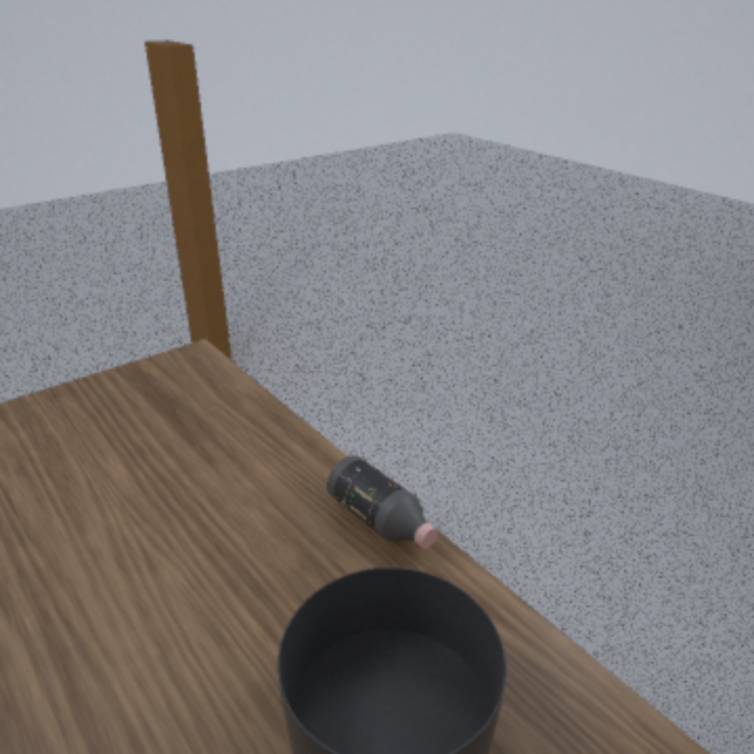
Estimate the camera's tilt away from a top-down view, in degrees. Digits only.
59

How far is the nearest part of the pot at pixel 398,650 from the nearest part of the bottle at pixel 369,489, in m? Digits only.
0.105

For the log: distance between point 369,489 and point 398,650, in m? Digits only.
0.213

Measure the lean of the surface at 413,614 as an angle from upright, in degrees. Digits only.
3

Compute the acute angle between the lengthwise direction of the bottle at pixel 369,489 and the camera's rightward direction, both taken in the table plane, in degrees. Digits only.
47

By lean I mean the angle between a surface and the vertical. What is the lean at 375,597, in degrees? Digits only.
2

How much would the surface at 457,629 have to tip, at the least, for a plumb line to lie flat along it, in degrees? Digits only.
3

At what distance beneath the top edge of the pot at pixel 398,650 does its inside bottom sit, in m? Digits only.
0.093

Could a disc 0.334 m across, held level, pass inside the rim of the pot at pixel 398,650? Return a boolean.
False

